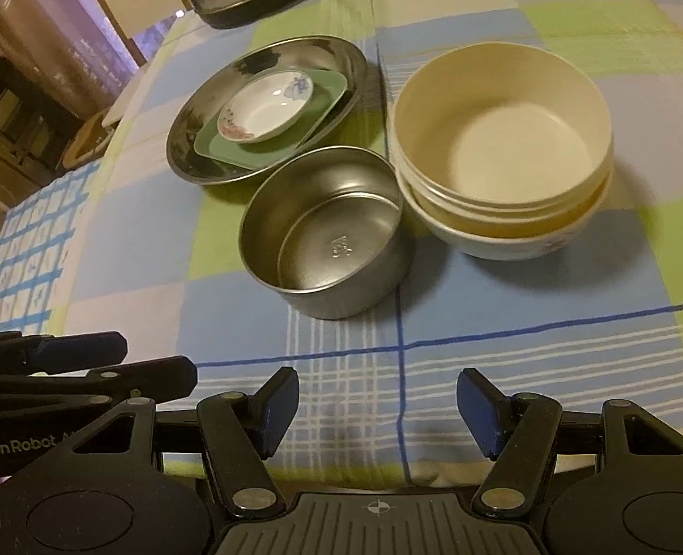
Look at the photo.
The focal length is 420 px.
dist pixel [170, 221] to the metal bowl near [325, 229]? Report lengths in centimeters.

about 17 centimetres

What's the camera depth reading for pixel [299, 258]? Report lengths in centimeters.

about 31 centimetres

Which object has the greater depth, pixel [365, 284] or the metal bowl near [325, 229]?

the metal bowl near [325, 229]

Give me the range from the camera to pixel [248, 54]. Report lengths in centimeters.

about 43 centimetres

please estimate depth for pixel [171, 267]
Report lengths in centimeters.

about 36 centimetres

